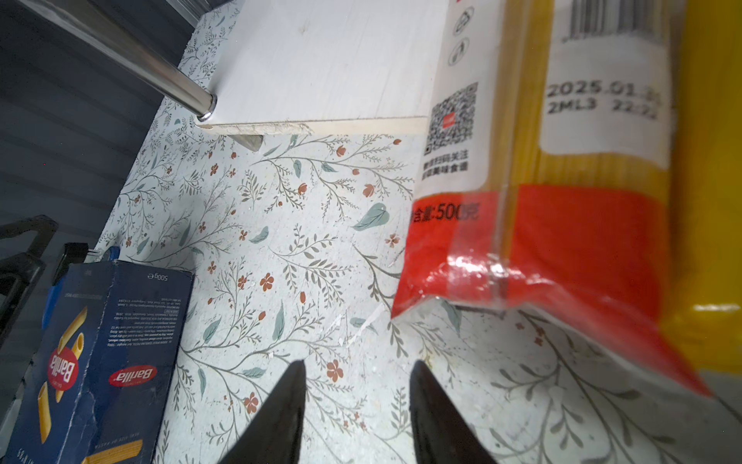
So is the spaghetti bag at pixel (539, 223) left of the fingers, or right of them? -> Right.
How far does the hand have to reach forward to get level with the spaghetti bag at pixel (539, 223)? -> Around 0.2 inches.
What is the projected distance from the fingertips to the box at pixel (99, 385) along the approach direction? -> Around 3.3 inches.
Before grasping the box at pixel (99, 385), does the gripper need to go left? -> Yes.
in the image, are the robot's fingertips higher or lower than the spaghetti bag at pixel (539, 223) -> Lower.
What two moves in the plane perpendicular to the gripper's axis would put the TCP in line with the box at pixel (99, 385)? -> Left 8.8 inches, down 5.2 inches.
